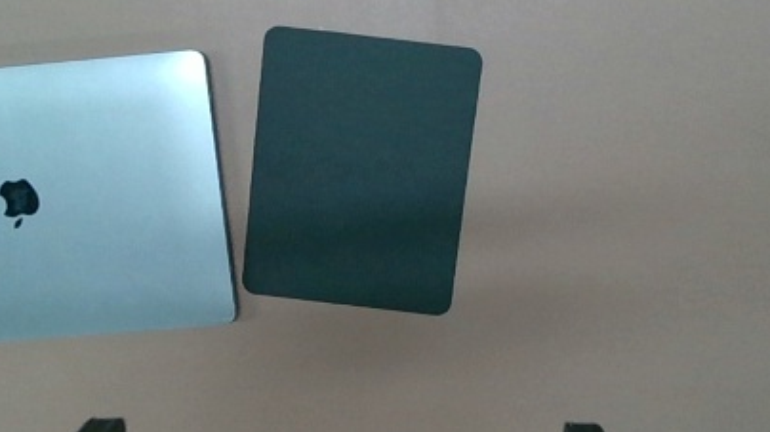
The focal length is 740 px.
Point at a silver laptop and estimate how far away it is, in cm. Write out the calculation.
Position in the image: (12, 200)
Edges: (10, 66), (34, 336)
Apparent size = √((34 − 10)² + (336 − 66)²) = 271 px
Physical size ≈ 21.0 cm
Distance = focal length × physical size / apparent size = 740 × 21.0 / 271 = 57.3 cm
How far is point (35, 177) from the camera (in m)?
0.56
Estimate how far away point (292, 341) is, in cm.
58.1
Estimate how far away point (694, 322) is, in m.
0.57
